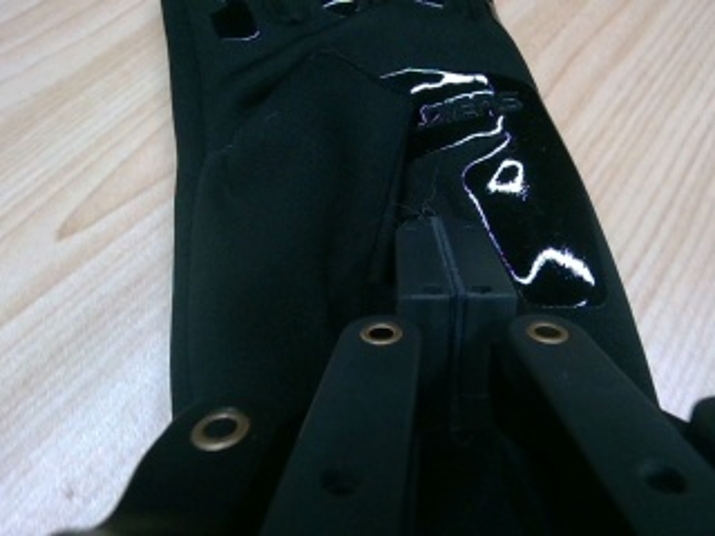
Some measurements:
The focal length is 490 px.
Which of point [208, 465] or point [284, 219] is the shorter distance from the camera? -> point [208, 465]
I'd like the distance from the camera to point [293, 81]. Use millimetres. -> approximately 134 millimeters
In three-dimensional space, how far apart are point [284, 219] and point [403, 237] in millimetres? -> approximately 26 millimeters
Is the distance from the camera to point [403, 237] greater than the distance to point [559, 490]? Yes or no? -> yes
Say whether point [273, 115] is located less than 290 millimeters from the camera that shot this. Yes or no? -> yes
